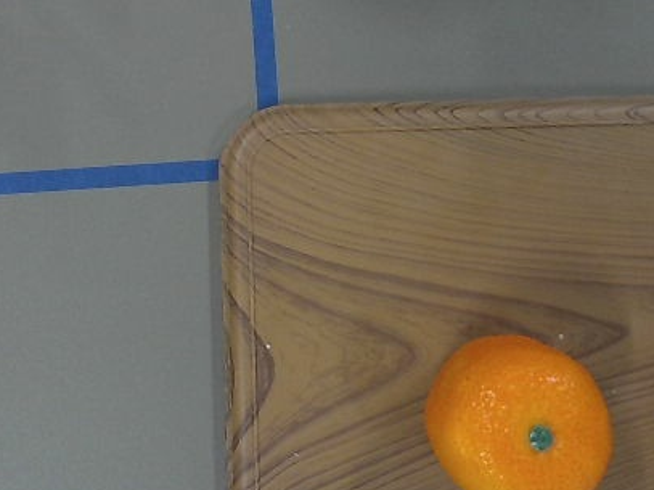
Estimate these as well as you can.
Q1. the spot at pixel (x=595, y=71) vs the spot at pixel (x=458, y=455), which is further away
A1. spot at pixel (x=595, y=71)

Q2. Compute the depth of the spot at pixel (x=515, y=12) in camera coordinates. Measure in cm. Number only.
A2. 35.7

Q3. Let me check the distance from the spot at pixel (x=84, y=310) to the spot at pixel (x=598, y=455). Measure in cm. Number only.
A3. 22.7

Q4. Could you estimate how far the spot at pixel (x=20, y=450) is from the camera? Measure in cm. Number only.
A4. 34.2

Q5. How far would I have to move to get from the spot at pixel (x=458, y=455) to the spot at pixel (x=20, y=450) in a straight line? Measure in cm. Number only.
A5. 19.7

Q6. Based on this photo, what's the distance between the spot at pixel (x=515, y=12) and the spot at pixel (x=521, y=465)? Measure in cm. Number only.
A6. 20.4

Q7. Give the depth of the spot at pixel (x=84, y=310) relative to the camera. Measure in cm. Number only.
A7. 34.4

